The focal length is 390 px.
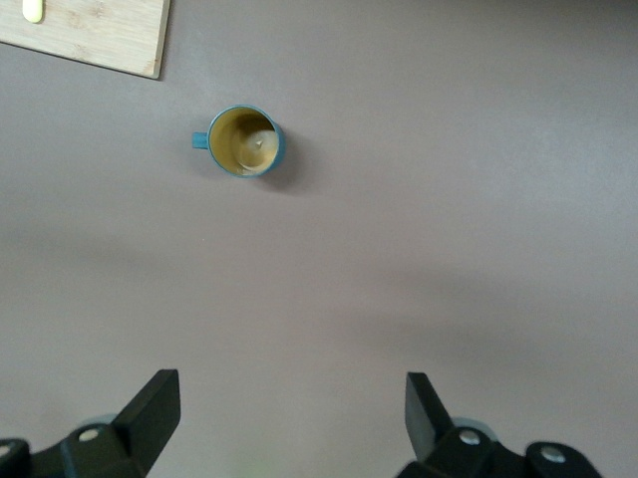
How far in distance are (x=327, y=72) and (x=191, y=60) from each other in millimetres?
181

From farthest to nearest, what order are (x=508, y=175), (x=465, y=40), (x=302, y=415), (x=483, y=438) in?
(x=302, y=415) → (x=508, y=175) → (x=465, y=40) → (x=483, y=438)

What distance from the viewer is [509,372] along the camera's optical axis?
1.932 feet

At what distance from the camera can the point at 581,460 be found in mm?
95

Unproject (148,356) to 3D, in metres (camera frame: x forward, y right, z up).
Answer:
(0.599, -0.271, -0.180)

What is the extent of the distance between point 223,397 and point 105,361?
0.639ft

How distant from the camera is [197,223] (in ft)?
1.82

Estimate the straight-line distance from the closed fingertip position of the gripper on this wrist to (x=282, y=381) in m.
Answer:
0.47

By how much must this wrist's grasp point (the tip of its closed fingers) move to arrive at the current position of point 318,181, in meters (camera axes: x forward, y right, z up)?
(0.375, 0.007, 0.142)

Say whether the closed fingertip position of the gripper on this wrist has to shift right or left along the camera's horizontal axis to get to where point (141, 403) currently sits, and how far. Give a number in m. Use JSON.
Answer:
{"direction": "left", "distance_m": 0.047}

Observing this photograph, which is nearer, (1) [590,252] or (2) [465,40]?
(2) [465,40]

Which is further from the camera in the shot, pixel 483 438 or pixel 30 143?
pixel 30 143

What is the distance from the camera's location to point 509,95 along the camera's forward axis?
50.8cm

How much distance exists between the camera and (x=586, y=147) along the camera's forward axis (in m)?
0.52

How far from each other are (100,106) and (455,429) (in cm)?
58.8

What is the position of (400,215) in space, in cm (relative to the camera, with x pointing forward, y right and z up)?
(54.5, 11.1, 3.5)

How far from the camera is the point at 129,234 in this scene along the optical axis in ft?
1.84

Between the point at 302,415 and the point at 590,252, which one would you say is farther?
the point at 302,415

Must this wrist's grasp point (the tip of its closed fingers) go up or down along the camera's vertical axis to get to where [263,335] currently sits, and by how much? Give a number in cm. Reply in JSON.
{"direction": "down", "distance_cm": 8.4}

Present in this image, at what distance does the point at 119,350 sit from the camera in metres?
0.60

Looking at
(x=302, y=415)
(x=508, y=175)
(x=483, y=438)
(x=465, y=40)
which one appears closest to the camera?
(x=483, y=438)

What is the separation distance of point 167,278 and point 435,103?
1.487ft

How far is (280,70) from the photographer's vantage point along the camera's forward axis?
0.51 m

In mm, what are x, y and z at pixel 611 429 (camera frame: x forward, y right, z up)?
(603, 457, -298)

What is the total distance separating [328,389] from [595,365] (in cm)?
41.0

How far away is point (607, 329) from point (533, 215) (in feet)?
0.70

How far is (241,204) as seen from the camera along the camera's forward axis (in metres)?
0.55
